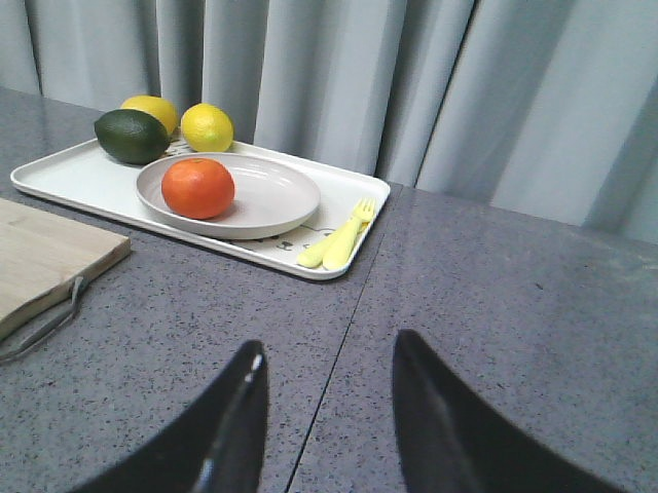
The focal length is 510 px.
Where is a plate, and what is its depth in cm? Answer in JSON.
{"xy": [278, 197], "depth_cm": 61.4}
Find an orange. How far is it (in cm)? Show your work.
Position in the image: (197, 184)
Edges: (161, 188), (234, 188)
Apparent span = 234 - 161 = 73 px
Actual span ≈ 7.1 cm
Depth = focal length · actual span / apparent span = 510 · 7.1 / 73 = 49.6 cm
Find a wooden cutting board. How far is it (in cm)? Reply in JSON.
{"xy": [48, 249], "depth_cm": 43.3}
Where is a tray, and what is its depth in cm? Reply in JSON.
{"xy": [78, 177], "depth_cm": 58.7}
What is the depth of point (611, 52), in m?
0.600
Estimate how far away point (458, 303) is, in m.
0.476
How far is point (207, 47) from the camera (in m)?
0.724
